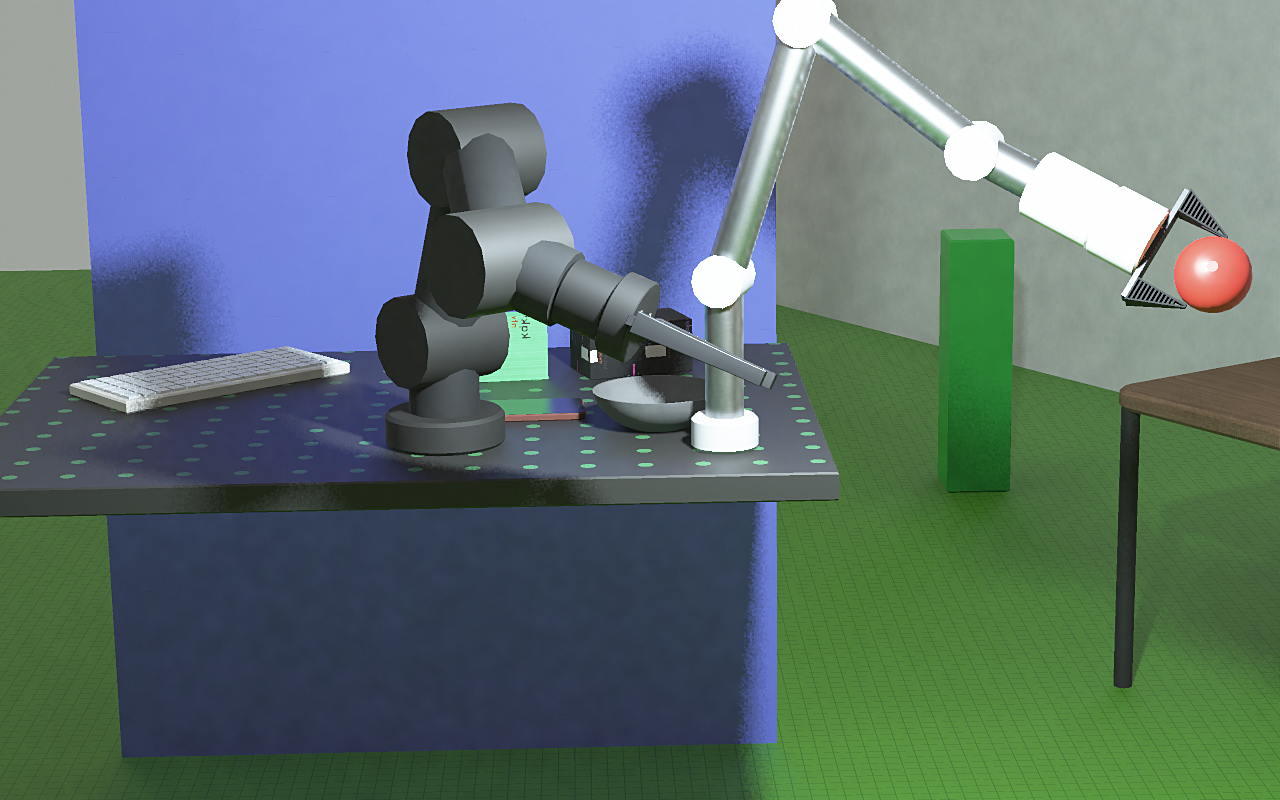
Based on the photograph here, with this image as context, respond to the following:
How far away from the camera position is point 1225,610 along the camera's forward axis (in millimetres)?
4252

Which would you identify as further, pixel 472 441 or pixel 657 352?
pixel 657 352

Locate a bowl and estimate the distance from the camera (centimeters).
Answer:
(652,401), 285.4 centimeters

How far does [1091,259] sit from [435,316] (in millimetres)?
3398

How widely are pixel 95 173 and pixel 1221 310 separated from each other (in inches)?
64.33

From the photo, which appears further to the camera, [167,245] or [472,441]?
[167,245]

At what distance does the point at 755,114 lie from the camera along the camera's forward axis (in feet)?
8.556

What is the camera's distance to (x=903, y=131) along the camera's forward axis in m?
6.323

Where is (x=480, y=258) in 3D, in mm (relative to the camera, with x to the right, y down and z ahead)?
(-144, -128, 2332)

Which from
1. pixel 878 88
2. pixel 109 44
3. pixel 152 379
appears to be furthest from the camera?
pixel 109 44

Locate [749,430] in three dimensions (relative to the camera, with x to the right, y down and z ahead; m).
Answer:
(0.114, 0.032, 2.678)

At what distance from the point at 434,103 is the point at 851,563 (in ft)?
4.692

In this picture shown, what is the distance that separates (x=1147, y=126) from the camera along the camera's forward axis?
5618 mm

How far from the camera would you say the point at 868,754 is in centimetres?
363.7

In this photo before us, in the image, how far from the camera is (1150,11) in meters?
5.563

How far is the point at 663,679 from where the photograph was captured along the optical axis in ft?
12.010

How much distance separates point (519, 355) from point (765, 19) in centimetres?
69.9

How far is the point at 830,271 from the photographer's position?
261.80 inches
